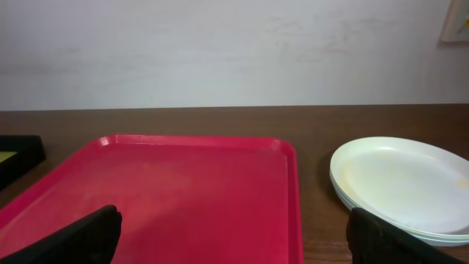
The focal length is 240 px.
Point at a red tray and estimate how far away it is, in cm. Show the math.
Position in the image: (183, 198)
Edge pixels: (14, 199), (298, 199)
Apparent size = 298 − 14 = 284 px
Real size ≈ 41.0 cm
Distance = focal length × real size ÷ apparent size = 240 × 41.0 ÷ 284 = 34.6 cm
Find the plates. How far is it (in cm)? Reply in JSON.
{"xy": [403, 182], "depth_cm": 33.2}
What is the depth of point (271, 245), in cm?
27.1
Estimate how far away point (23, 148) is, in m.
0.449
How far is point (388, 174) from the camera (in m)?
0.348
